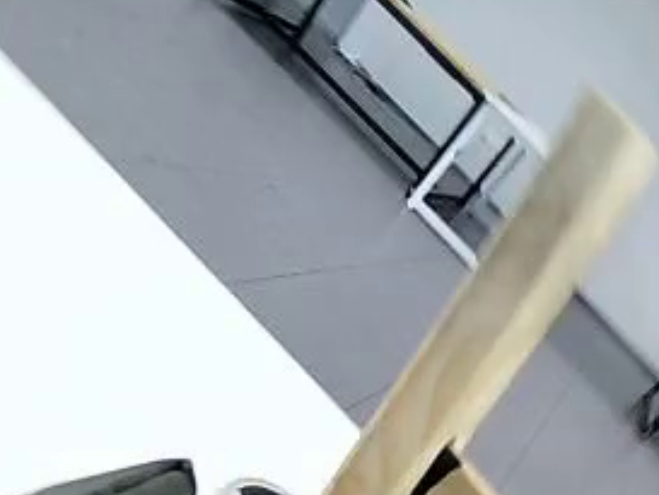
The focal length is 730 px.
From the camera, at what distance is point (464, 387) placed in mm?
187

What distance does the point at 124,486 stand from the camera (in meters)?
0.086

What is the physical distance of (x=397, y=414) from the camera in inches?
7.73

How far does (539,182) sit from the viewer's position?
0.178 meters
